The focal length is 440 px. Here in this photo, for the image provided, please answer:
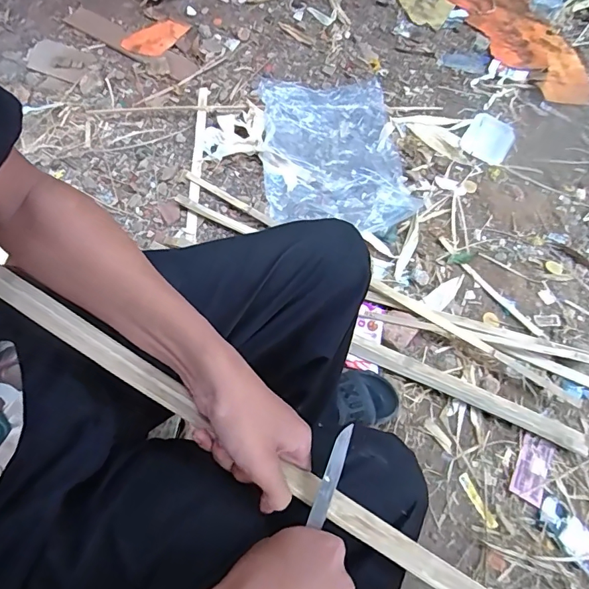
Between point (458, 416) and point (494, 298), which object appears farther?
point (494, 298)

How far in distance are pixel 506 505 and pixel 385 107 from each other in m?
1.014

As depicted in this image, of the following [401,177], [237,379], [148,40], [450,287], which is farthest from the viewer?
[148,40]

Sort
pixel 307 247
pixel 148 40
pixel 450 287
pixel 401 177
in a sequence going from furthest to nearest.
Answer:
pixel 148 40, pixel 401 177, pixel 450 287, pixel 307 247

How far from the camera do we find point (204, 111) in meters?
1.180

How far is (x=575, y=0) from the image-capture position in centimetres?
141.1

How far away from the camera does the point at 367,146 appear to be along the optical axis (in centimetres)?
116.0

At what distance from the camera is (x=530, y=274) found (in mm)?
1042

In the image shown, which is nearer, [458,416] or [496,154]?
[458,416]

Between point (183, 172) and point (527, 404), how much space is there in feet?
3.062

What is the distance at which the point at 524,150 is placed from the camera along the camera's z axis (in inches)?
47.09

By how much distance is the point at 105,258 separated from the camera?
0.341 m

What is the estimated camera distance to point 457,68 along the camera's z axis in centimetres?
134.2

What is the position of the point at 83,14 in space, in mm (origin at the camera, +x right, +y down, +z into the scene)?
(-665, -883, 1319)

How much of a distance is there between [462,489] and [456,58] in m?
1.223

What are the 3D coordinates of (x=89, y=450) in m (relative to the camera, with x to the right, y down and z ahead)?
(-0.168, 0.126, 0.366)

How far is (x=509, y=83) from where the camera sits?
131.0 centimetres

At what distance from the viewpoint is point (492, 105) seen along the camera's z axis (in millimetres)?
1280

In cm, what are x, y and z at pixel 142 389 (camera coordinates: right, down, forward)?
(-12.0, 7.4, 35.1)

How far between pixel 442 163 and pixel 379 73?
0.383 m

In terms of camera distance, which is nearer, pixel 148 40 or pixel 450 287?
pixel 450 287

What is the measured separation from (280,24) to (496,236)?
97.0 centimetres

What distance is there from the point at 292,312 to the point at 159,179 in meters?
0.771
